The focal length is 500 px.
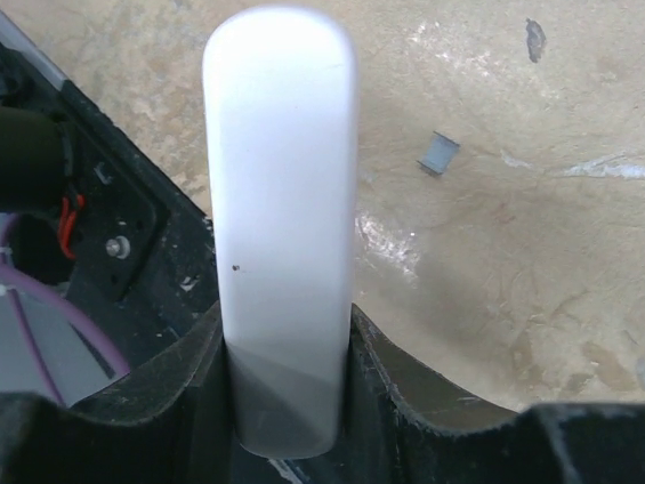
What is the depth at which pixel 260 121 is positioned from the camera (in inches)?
3.30

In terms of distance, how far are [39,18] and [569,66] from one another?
0.331m

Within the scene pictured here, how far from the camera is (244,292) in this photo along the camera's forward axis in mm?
99

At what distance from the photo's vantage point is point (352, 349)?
0.108m

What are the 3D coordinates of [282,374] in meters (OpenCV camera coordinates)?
(-0.009, 0.029, 0.108)

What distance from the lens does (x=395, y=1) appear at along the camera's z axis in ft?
0.651

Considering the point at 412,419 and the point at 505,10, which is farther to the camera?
the point at 505,10

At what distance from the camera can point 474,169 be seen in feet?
0.613

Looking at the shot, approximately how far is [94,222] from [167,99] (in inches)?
3.46

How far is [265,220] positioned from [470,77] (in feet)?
0.417

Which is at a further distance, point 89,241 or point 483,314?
point 89,241

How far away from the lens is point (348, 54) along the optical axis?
0.082m

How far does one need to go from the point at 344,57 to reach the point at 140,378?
2.52 inches

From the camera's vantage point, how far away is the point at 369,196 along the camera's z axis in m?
0.209

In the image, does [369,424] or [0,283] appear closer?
[369,424]

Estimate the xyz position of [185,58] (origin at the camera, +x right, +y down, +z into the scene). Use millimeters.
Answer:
(-73, -97, 259)

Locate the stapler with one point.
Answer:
(281, 166)

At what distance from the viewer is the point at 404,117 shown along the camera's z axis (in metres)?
0.200
